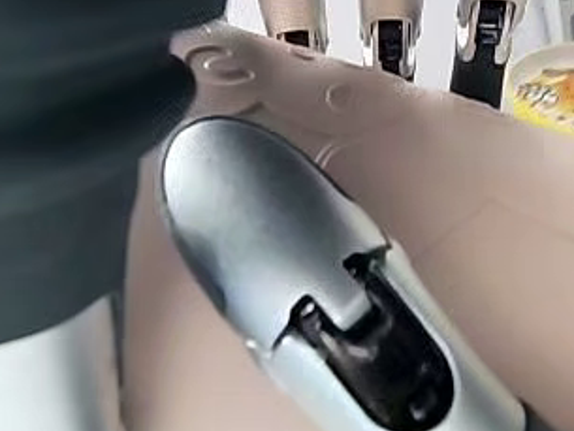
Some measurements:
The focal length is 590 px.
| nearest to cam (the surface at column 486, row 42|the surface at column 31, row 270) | the surface at column 31, row 270 |
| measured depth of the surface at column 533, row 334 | 0.11 metres |
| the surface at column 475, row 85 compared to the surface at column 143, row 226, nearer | the surface at column 143, row 226 |
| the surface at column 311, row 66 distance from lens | 0.13 metres |
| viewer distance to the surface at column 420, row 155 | 0.11 metres |
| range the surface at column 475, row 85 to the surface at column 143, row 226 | 0.11 metres |
